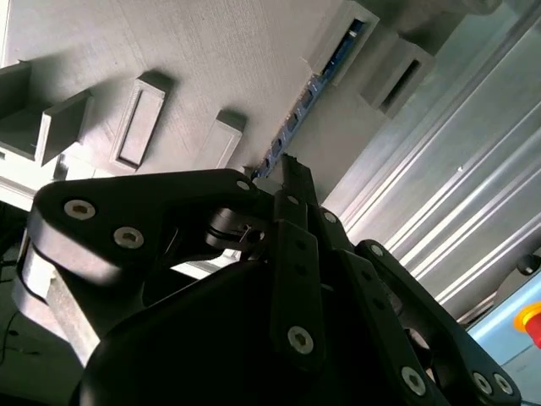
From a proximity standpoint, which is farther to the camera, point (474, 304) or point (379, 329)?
point (474, 304)

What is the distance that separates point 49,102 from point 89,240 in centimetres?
17.2

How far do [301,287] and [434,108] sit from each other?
172mm

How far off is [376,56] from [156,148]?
141 millimetres

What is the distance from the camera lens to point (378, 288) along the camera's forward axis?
9.4 cm

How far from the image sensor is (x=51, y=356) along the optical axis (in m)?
1.611

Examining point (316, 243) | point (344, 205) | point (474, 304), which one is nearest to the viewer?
point (316, 243)

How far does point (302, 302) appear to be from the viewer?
0.251ft

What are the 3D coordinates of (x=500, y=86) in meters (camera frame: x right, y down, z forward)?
(0.137, -0.067, 0.195)

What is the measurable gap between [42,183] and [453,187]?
0.290 metres

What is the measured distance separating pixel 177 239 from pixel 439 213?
0.208 m

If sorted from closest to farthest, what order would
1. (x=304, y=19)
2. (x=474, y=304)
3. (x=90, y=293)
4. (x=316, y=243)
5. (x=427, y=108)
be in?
(x=90, y=293) → (x=316, y=243) → (x=304, y=19) → (x=427, y=108) → (x=474, y=304)

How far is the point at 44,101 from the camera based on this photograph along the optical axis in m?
0.197

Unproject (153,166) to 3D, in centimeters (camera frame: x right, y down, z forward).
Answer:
(-7.6, -2.2, 22.0)

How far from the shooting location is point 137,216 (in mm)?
82

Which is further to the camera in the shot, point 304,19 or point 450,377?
point 304,19

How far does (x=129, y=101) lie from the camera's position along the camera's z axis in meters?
0.184

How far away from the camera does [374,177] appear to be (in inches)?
8.99

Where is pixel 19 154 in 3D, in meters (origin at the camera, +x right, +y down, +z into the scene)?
(-0.132, -0.024, 0.175)

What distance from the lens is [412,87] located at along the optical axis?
167 mm

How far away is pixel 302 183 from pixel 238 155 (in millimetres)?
81

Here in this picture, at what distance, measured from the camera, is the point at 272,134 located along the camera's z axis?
207 mm

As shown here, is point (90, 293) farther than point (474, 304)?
No
